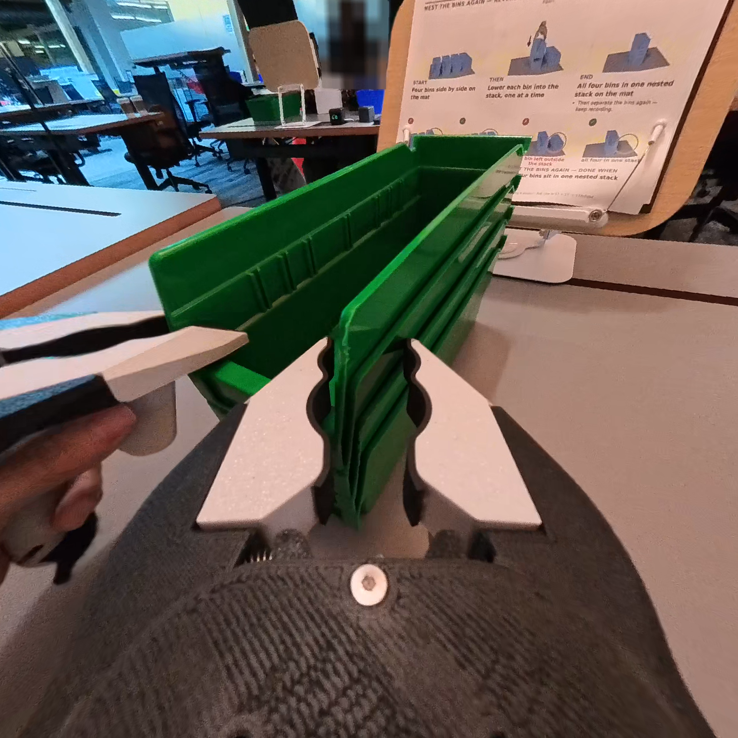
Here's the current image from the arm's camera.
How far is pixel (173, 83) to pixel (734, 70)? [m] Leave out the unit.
5.95
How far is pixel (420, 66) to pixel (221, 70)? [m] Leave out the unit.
4.54
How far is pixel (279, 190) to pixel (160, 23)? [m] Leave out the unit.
5.46
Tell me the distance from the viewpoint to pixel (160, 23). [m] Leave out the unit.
4.99
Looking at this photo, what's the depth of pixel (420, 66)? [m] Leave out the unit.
0.36
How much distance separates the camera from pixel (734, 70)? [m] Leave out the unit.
0.27
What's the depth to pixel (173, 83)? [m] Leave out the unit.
4.10
